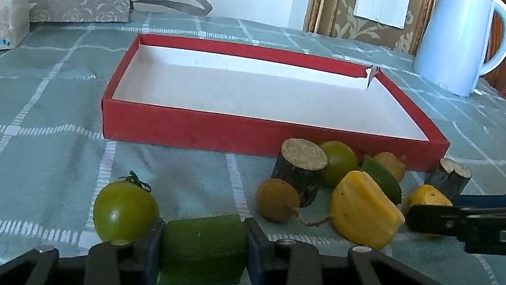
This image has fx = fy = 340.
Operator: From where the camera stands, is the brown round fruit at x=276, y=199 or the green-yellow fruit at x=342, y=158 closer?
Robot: brown round fruit
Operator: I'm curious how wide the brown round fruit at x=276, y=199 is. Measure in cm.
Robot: 2.6
